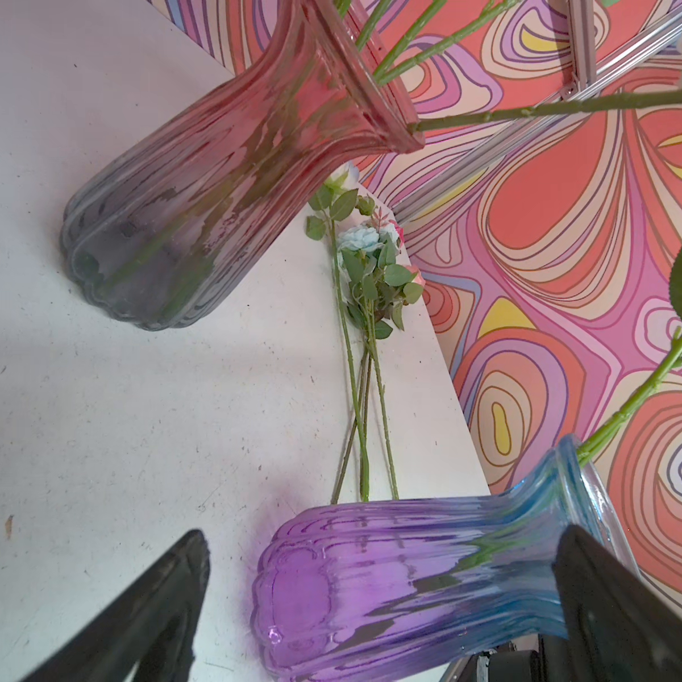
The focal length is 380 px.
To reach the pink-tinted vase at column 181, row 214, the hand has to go left.
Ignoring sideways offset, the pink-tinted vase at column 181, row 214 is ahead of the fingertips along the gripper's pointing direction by 16 cm.
